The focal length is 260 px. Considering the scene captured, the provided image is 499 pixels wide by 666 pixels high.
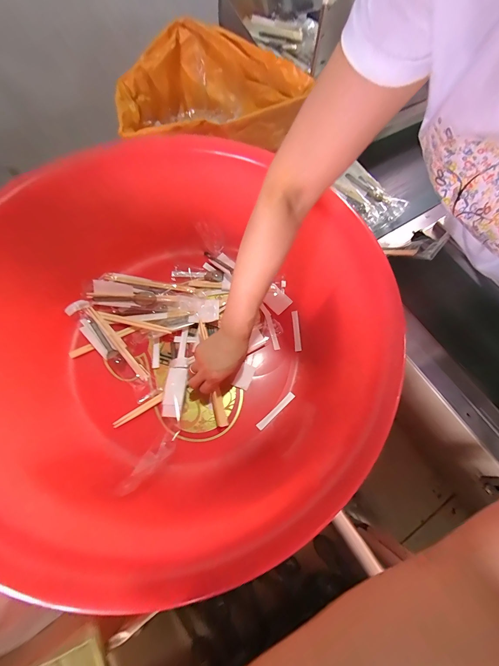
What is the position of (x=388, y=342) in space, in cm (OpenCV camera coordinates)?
(18.3, 1.3, 34.0)

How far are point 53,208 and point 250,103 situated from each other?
65.2cm

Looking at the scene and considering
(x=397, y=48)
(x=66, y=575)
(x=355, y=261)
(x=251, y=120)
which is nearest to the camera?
(x=397, y=48)

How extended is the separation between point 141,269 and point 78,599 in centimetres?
52.6

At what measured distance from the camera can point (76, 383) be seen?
1.616ft

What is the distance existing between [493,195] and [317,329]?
1.008ft

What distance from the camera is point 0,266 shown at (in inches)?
16.44

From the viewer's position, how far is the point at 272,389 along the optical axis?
1.651 ft

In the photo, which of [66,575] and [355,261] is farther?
[355,261]

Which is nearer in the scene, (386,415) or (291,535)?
(291,535)

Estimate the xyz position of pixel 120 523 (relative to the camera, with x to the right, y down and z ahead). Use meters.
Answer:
(-0.149, 0.220, 0.300)

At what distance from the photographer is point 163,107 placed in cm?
75.8

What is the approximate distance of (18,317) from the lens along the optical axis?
1.457ft

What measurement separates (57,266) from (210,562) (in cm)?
54.9

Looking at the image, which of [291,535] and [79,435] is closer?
[291,535]

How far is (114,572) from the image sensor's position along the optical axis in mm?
240

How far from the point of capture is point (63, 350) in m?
0.504

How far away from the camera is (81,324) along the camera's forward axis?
20.13 inches

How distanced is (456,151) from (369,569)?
0.533m

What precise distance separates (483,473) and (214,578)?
0.411 m

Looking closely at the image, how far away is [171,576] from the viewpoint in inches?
9.41

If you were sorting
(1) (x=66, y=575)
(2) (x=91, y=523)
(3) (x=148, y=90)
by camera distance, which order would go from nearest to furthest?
(1) (x=66, y=575) → (2) (x=91, y=523) → (3) (x=148, y=90)

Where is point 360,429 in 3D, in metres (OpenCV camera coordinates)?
(0.132, 0.114, 0.307)
